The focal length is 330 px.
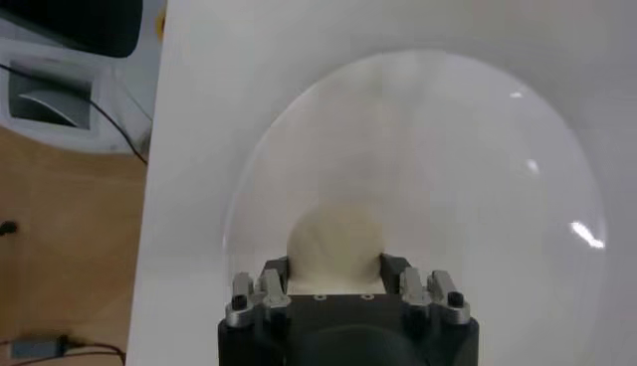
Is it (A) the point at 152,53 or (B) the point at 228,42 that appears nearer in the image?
(B) the point at 228,42

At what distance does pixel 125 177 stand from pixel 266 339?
3.405 feet

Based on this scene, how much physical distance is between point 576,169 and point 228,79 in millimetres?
296

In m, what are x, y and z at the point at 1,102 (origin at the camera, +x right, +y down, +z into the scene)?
(-0.709, -0.191, 0.722)

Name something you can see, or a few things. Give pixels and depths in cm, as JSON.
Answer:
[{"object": "baozi", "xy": [335, 244], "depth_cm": 23.2}]

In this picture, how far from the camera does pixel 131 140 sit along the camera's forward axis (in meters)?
0.786

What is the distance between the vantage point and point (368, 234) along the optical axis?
0.235m

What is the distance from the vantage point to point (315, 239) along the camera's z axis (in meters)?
0.232

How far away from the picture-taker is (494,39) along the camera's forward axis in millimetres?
282

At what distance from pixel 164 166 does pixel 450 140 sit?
233 mm

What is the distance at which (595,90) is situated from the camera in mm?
293

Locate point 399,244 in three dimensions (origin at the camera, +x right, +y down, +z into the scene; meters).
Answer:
(0.066, 0.046, 0.275)

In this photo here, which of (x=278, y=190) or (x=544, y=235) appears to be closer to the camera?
(x=278, y=190)

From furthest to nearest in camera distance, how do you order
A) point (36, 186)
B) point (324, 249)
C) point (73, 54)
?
point (36, 186), point (73, 54), point (324, 249)

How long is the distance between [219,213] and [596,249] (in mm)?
321

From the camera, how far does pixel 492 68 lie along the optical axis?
25.6 cm

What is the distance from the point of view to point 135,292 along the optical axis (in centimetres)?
25.9

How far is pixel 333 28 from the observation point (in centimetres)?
26.8
